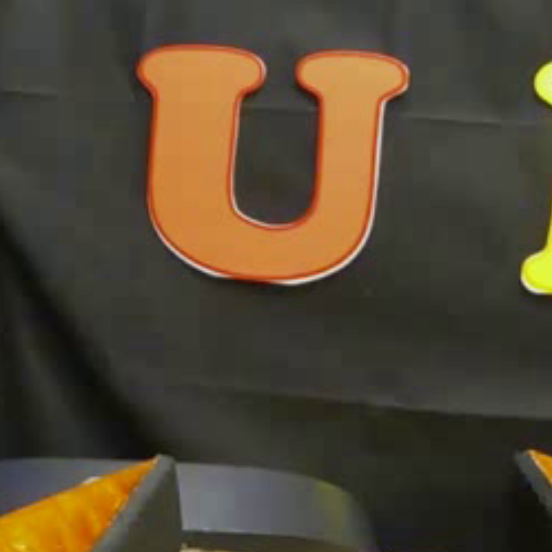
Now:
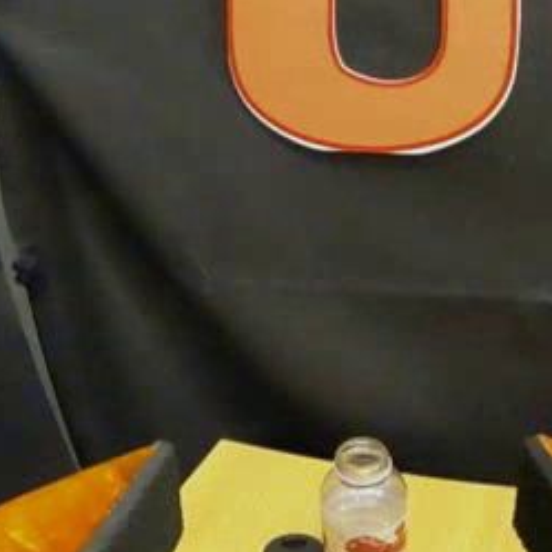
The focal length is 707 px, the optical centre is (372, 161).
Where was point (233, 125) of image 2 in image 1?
[147, 250]
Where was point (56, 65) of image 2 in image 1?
[9, 184]
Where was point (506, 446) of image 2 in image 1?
[357, 526]
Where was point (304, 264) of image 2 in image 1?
[195, 364]
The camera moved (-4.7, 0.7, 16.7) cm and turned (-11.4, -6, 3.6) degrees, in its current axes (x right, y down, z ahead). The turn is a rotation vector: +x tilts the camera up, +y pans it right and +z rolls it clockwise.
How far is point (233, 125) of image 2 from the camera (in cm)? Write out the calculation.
Same point in image 1: (147, 250)
Lens distortion: too large to triangulate
Depth by eye ≈ 66.8 cm
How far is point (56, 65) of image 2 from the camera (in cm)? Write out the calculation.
Same point in image 1: (9, 184)
Lens distortion: too large to triangulate
Depth by eye ≈ 66.7 cm
